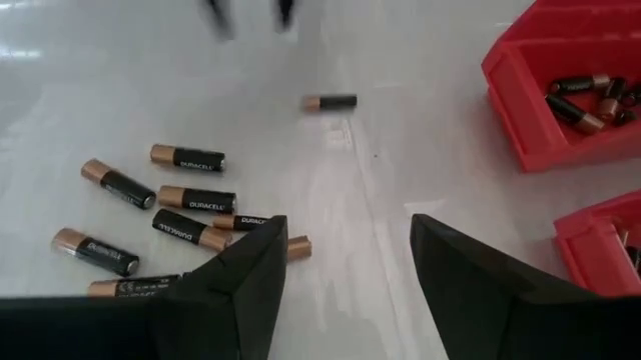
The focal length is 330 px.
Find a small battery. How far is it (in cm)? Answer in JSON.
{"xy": [92, 250], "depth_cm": 18.9}
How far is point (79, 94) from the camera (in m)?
0.245
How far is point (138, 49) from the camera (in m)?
0.267
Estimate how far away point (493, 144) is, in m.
0.261
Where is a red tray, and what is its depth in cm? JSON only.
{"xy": [573, 36], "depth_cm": 23.9}
